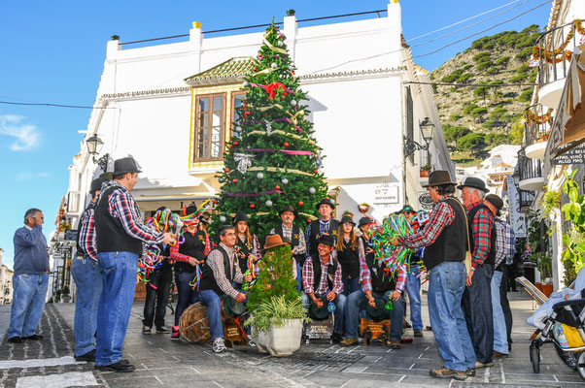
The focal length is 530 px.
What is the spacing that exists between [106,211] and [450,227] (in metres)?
3.29

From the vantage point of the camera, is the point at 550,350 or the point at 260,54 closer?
the point at 550,350

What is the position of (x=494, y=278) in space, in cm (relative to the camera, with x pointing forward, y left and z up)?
(653, -246, -104)

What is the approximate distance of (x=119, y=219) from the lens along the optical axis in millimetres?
5070

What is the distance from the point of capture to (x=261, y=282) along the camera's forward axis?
645 cm

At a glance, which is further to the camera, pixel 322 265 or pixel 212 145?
pixel 212 145

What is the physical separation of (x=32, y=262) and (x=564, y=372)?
674 cm

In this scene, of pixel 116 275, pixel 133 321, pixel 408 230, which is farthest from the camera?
pixel 133 321

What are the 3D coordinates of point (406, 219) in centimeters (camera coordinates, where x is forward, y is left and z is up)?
(625, -133, -30)

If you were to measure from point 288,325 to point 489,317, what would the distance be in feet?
7.21

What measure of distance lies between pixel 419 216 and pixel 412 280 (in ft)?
8.90

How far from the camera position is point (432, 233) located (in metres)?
5.12

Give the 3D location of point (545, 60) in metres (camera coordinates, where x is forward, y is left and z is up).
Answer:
(11.92, -5.64, 2.98)

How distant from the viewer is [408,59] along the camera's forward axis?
18.5m

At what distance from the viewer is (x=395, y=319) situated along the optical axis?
23.3 ft

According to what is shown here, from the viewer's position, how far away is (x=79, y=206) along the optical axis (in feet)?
94.2

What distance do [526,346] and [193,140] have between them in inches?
532

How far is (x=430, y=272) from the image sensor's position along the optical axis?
520 centimetres

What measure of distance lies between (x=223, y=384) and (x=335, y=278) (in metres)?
3.36

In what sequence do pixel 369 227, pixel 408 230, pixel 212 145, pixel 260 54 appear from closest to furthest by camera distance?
pixel 408 230
pixel 369 227
pixel 260 54
pixel 212 145

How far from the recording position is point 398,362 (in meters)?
5.86

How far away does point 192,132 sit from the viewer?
18.4 m

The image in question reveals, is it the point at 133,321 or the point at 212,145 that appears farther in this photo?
the point at 212,145
